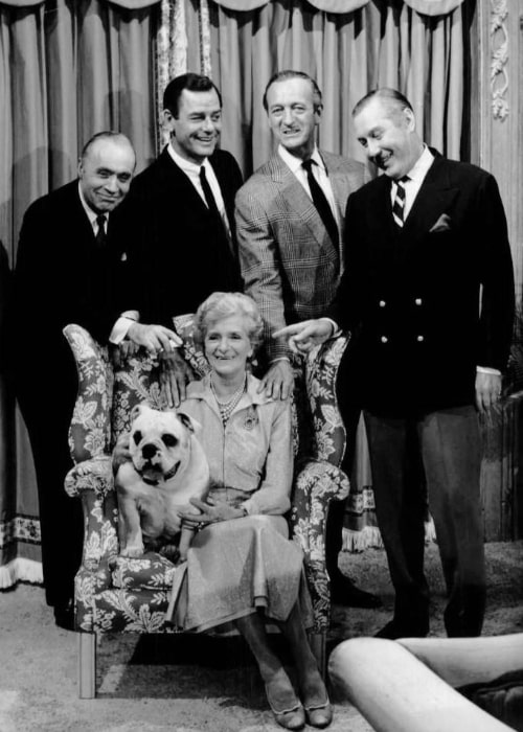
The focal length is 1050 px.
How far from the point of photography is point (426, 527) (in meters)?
4.08

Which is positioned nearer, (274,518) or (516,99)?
(274,518)

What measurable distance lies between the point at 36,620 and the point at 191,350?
112 centimetres

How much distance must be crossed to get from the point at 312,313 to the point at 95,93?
3.74 ft

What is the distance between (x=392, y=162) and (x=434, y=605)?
59.5 inches

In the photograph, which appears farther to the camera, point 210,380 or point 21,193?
point 21,193

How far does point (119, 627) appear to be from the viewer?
2.94 metres

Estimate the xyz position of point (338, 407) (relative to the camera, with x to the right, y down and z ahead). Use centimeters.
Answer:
(24, 13, 330)

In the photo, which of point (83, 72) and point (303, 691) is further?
point (83, 72)

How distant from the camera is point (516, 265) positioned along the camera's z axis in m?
3.83

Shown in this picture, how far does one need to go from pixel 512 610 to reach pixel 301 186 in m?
1.59

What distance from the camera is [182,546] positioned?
9.83 feet

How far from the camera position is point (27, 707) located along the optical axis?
2.95m

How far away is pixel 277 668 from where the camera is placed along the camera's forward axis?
9.44 ft

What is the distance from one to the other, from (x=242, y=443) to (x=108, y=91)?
1477 mm

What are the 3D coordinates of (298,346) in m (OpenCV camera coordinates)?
(0.12, -0.06, 3.31)

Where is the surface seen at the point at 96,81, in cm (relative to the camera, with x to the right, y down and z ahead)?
(-59, -102, 373)

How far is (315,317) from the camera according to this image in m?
3.44

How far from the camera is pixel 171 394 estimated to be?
325cm

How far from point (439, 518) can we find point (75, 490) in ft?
3.58

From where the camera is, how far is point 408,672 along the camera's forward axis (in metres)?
1.23
